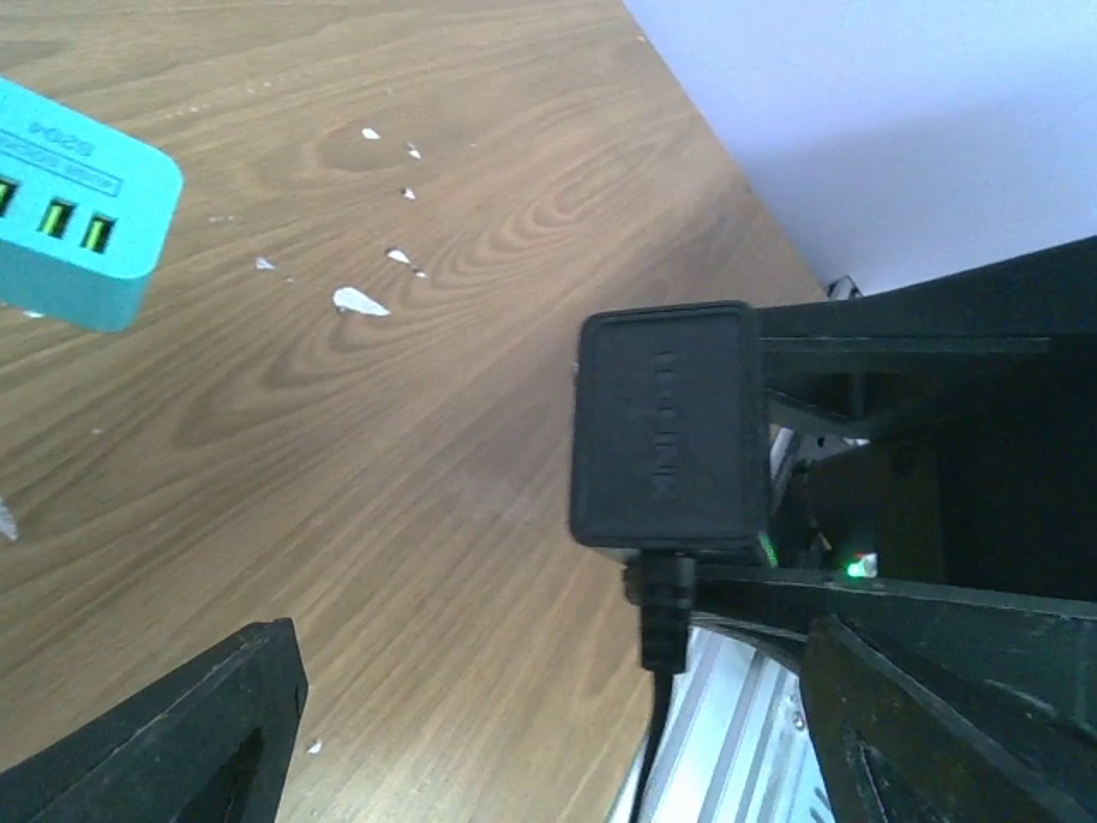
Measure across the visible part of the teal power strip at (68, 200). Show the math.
Physical span ≈ 5.6 cm
Edge pixels: (32, 309), (95, 121)
Span in the image = √((95 - 32)² + (309 - 121)²) = 198 px
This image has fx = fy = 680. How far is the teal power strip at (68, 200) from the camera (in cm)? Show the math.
Distance from the camera = focal length × physical span / span in the image = 680 × 5.6 / 198 = 19.2 cm
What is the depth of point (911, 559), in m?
0.134
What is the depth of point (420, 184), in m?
0.312
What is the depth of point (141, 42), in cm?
24.5
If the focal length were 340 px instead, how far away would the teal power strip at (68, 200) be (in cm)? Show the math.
Distance from the camera = focal length × physical span / span in the image = 340 × 5.6 / 198 = 9.6 cm
